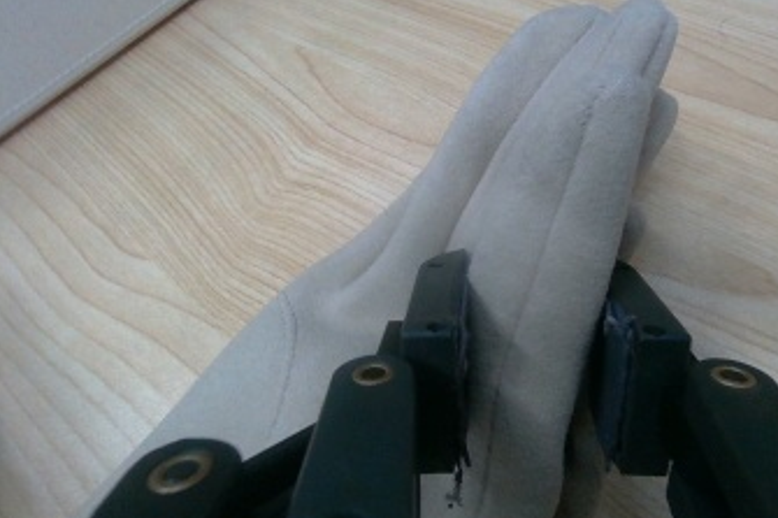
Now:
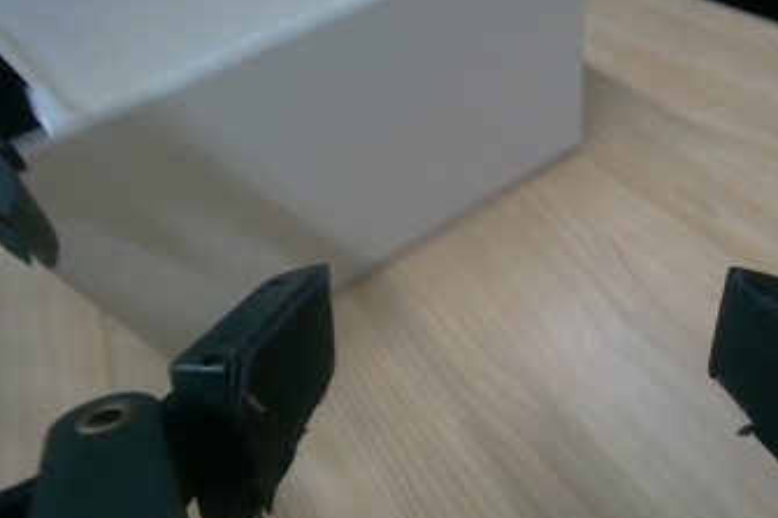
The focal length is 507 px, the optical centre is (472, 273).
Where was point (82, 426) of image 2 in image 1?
on the gripper
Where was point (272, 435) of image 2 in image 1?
on the gripper
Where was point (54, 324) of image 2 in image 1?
out of view
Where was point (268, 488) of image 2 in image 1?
on the gripper
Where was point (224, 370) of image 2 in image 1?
on the gripper
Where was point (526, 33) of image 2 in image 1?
out of view
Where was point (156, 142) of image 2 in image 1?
out of view
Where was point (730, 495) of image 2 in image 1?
hidden
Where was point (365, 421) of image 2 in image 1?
out of view
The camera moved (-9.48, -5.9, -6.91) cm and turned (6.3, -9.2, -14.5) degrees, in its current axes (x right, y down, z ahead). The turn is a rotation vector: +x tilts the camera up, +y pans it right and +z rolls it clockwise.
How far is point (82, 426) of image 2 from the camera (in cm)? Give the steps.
In image 1: it moves with the camera, so can't triangulate
Depth ≈ 5.9 cm
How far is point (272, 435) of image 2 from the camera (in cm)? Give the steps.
In image 1: it moves with the camera, so can't triangulate
Depth ≈ 7.2 cm
